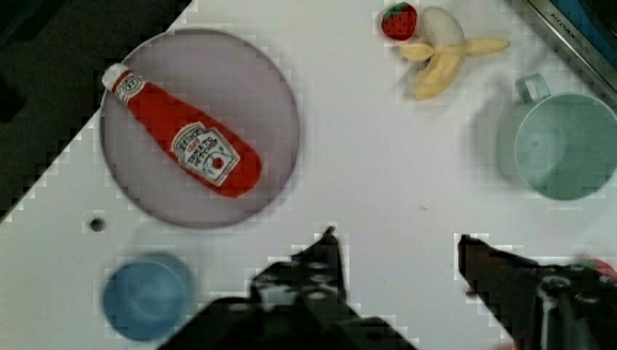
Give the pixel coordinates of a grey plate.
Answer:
(269,94)

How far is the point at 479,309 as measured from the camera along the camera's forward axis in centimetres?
57.4
